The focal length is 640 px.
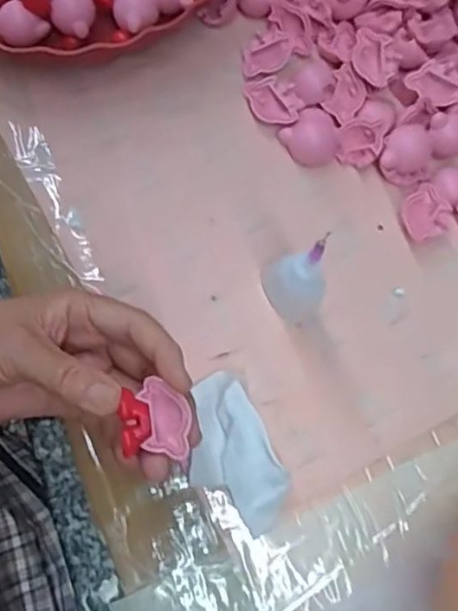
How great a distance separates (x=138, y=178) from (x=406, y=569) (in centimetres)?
26.2

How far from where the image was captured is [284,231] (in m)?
0.392

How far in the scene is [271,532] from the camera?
0.351 meters

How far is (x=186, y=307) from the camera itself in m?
0.376

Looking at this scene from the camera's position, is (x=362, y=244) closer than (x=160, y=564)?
No

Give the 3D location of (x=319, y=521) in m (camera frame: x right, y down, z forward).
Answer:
(0.046, 0.112, 0.353)

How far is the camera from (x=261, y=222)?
391 millimetres

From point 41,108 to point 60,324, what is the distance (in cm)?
17.7

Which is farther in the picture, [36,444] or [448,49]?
[448,49]

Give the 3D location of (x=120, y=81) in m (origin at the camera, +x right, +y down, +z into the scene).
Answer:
(-0.073, -0.151, 0.412)

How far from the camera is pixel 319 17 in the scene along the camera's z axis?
0.410 meters

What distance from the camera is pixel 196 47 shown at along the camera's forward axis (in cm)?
41.9

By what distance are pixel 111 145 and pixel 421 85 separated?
0.200 metres

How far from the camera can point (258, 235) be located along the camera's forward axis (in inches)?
15.33

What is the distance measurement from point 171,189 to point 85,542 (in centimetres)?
20.6

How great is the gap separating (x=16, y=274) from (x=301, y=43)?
237 mm

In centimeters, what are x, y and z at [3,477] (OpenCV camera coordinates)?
(-13.7, 10.3, 38.9)

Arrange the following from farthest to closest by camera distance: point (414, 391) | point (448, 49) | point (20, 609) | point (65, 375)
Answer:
point (448, 49) > point (414, 391) > point (20, 609) > point (65, 375)

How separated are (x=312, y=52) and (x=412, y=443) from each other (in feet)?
0.827

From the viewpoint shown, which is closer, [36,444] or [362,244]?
[36,444]

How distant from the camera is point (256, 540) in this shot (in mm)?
350

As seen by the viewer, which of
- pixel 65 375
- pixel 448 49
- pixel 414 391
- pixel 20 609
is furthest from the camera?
pixel 448 49

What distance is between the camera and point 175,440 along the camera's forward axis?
0.305 m
